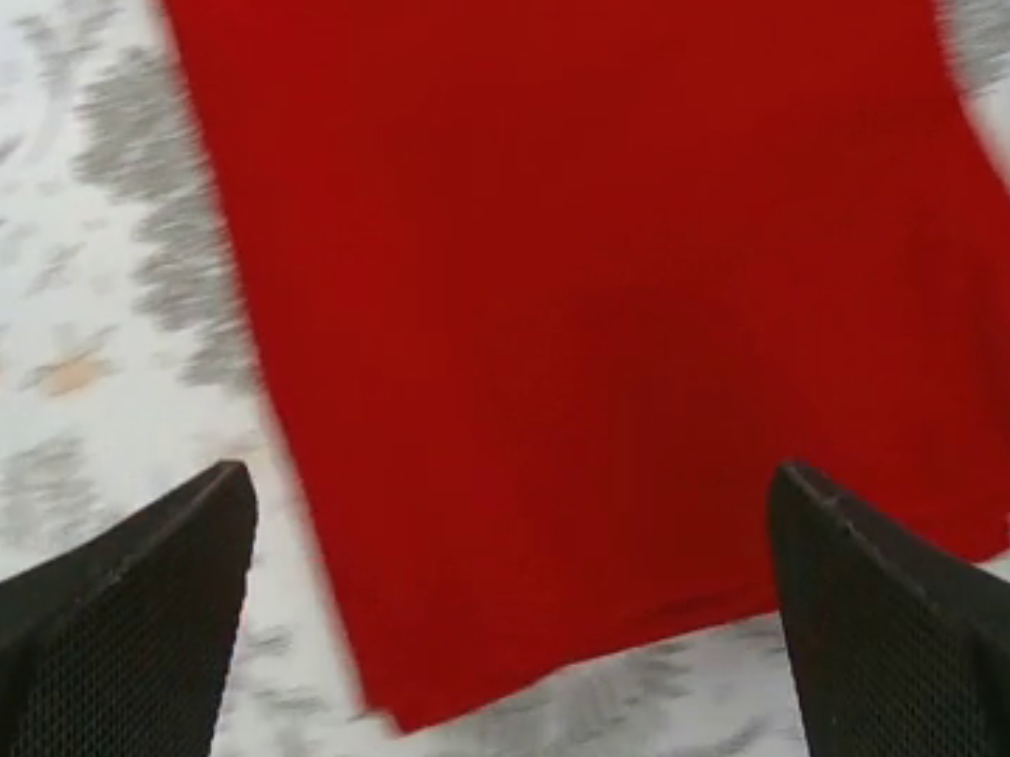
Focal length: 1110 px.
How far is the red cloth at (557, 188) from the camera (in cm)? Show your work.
Real span ≈ 20.5 cm
Edge pixels: (242, 288), (942, 67)
Apparent span = √((942 − 242)² + (288 − 67)²) = 734 px
Distance = focal length × real span / apparent span = 1110 × 20.5 / 734 = 31.0 cm
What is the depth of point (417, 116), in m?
0.321
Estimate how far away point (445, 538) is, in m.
0.300
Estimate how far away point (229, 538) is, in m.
0.139
